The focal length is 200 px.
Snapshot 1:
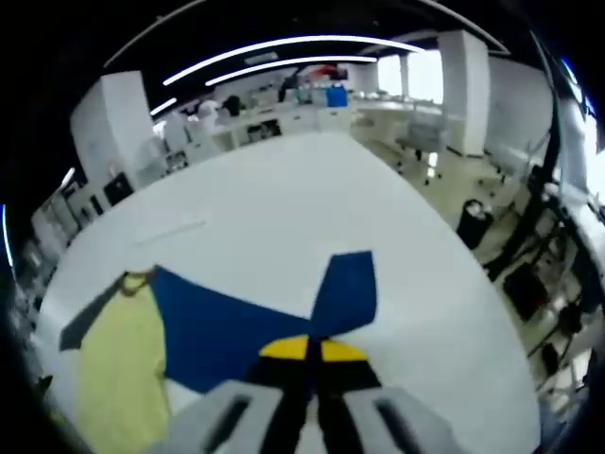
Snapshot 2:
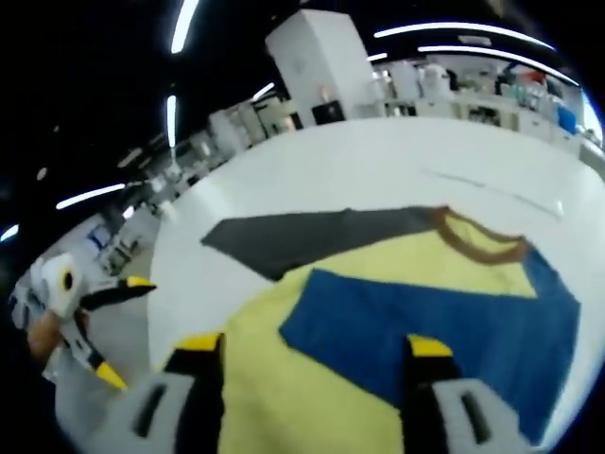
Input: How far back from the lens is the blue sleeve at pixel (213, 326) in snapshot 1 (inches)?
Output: 8.5 inches
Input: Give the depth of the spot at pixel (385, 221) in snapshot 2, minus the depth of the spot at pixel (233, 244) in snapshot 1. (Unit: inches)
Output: -3.3 inches
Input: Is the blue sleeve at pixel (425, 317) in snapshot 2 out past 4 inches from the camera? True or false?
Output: True
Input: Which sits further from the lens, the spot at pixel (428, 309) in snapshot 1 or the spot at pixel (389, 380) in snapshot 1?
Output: The spot at pixel (428, 309) in snapshot 1
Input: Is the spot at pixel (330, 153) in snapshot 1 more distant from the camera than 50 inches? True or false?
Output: False
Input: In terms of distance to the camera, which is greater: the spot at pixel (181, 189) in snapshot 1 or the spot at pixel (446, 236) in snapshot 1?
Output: The spot at pixel (181, 189) in snapshot 1
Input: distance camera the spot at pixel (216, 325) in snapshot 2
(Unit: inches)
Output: 8.5 inches
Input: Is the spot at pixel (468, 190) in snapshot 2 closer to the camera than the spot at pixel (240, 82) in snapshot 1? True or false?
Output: True
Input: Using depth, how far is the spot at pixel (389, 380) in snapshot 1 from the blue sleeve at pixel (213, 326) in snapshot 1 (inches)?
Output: 8.4 inches
